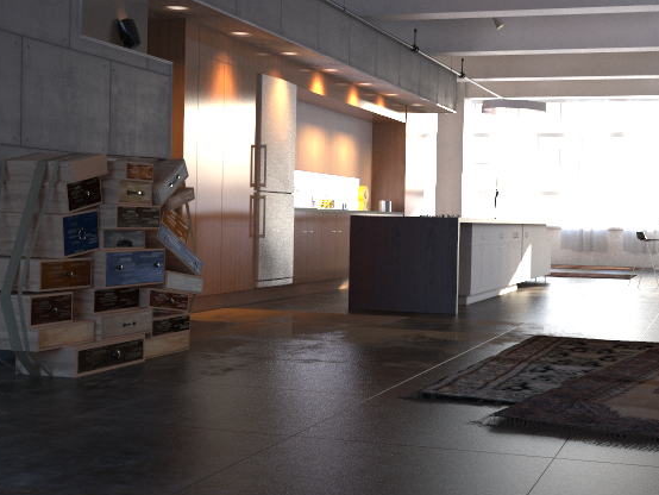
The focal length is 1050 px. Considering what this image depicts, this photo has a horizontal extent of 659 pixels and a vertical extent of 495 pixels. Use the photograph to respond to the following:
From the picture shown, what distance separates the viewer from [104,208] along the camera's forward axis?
253 inches

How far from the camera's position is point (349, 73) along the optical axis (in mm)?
12947

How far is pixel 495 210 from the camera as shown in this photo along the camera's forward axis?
21.9m

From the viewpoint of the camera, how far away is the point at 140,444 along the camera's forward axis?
4279 mm

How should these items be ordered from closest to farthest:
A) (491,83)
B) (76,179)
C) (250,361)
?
1. (76,179)
2. (250,361)
3. (491,83)

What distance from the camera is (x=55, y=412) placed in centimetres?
496

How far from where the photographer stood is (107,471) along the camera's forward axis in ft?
12.5

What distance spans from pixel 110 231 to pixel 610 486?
380 cm

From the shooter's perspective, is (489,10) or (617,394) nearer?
(617,394)

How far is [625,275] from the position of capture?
18.9 m

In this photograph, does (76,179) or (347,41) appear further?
(347,41)

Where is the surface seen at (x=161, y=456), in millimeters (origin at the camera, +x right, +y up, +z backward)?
(-635, -793, -4066)

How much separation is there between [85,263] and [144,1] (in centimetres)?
286

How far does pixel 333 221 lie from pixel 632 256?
1168 cm

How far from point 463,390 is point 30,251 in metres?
2.50

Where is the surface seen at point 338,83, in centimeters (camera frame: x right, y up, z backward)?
(12, 209, -1347)

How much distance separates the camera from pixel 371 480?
3.71m

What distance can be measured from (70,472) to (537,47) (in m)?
12.7

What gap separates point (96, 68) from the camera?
24.8 feet

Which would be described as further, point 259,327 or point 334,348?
point 259,327

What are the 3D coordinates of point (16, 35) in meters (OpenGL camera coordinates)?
(-1.95, 1.33, -6.72)

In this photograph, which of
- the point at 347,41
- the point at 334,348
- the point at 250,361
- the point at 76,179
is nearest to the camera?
the point at 76,179

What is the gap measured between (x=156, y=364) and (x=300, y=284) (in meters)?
6.10
